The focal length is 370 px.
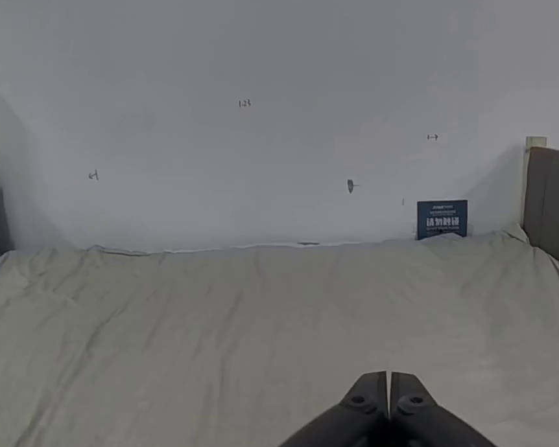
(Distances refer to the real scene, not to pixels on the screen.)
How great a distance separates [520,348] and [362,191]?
0.765m

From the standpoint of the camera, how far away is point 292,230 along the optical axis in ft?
4.123

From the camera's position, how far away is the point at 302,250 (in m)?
1.153

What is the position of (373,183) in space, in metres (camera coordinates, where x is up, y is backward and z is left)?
(0.133, -1.166, -0.301)

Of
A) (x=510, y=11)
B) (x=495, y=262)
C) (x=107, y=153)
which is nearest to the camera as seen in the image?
(x=495, y=262)

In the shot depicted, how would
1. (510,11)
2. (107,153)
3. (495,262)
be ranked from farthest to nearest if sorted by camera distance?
(107,153), (510,11), (495,262)

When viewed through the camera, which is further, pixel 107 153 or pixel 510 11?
pixel 107 153

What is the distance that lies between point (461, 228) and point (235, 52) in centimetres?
96.9

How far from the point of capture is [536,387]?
407 millimetres

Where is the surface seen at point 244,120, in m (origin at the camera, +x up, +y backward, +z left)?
(0.333, -1.191, 0.126)

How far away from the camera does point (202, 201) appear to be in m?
1.291

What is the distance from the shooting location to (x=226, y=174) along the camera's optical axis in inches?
49.19

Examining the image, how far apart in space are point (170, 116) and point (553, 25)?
1366 mm

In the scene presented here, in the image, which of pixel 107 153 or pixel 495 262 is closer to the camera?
pixel 495 262

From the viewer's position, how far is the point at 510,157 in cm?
104.8

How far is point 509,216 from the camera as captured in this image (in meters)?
1.098

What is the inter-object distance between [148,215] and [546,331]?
128.6cm

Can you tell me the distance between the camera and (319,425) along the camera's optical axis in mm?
80

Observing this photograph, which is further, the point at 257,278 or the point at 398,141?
the point at 398,141

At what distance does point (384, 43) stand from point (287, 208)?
0.624 m

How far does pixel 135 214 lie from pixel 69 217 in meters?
0.354

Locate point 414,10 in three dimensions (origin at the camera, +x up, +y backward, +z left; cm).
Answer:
(68.8, -99.0, -38.8)

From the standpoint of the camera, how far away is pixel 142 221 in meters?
1.358
